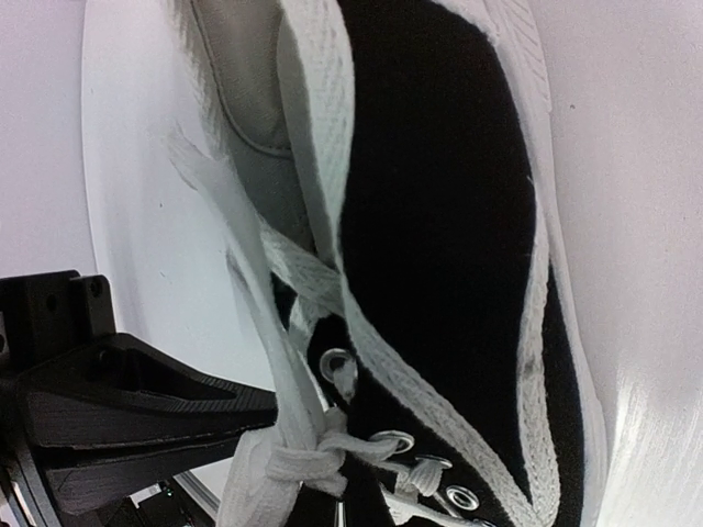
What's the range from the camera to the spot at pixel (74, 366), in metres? roughly 0.102 metres
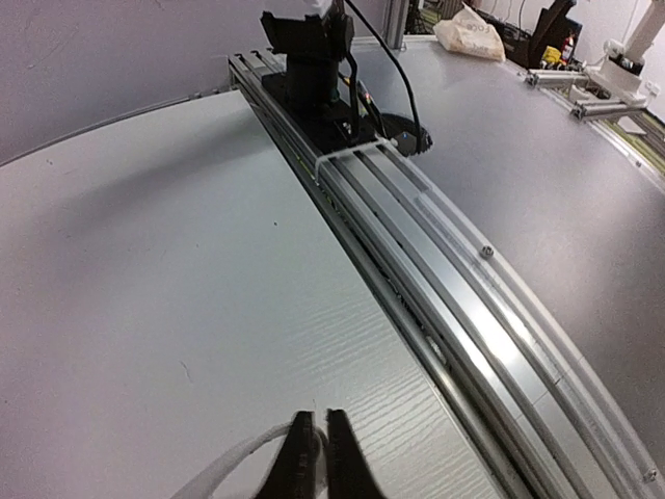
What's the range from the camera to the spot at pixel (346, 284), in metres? roughly 0.272 metres
